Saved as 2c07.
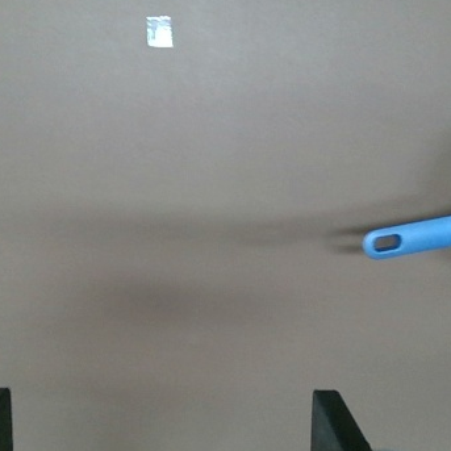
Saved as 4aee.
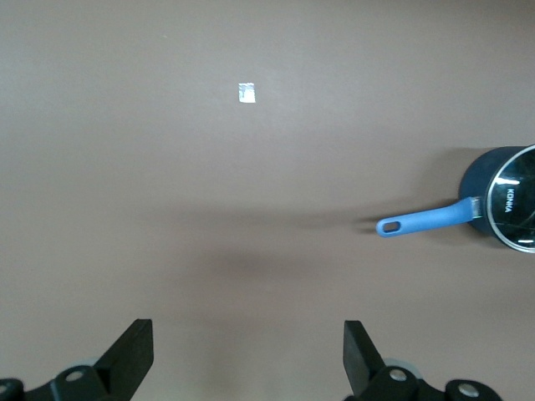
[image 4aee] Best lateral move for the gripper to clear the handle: left.
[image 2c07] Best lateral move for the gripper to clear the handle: left.
